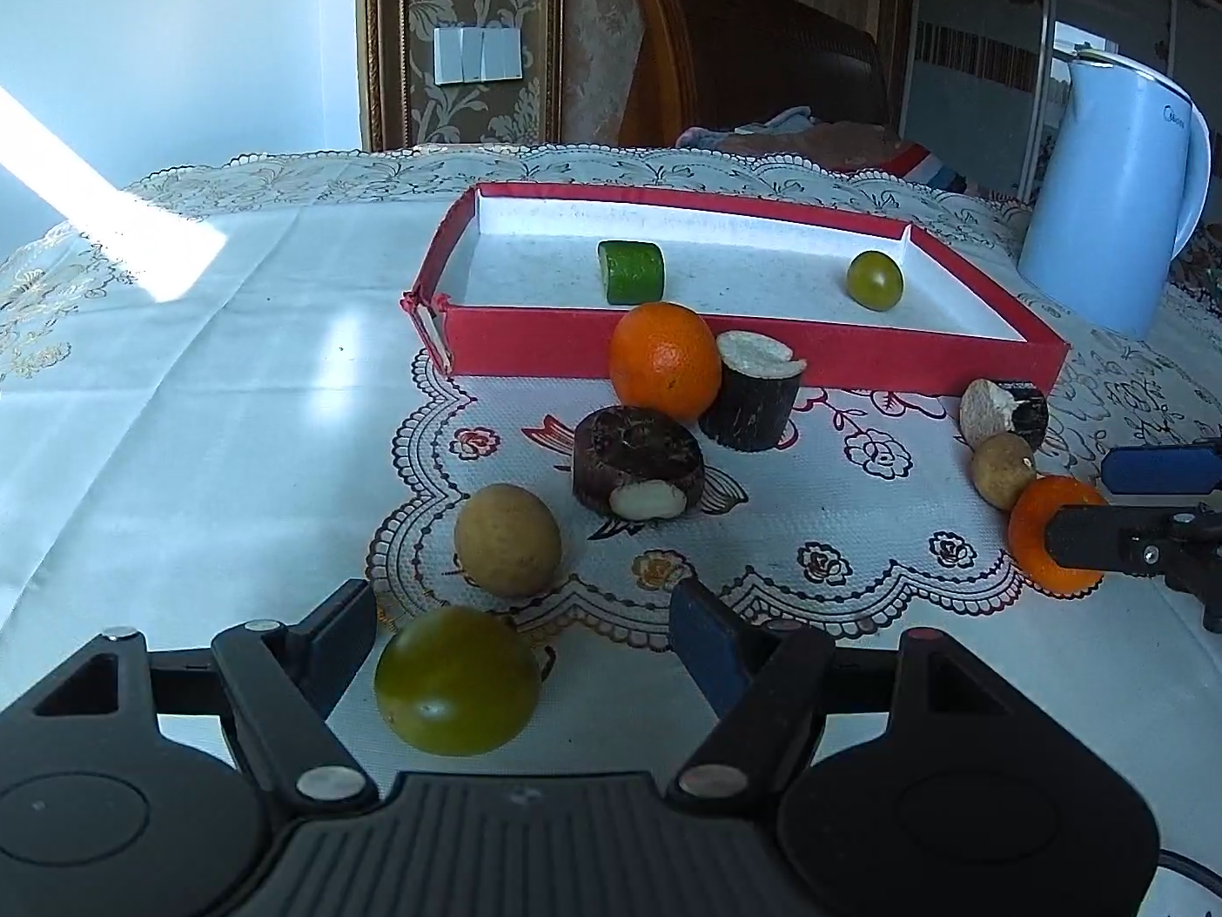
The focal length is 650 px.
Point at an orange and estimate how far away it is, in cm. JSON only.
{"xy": [662, 361], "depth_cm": 20.6}
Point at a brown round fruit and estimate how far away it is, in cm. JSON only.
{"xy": [506, 539], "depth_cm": 16.3}
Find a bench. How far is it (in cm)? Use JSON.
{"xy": [97, 394], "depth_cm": 24.7}
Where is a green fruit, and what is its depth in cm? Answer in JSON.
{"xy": [456, 679], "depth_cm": 11.8}
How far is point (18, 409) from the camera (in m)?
0.235
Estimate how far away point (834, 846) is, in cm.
4.6
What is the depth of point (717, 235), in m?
0.401
